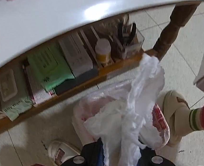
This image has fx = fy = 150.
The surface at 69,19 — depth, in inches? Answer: 5.3 in
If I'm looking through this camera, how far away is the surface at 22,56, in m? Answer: 0.131 m
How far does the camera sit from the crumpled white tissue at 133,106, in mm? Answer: 90 mm
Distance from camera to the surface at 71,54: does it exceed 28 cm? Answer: yes
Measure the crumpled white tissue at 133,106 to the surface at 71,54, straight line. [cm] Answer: 37.7 cm
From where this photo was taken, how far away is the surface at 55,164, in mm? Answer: 499 mm
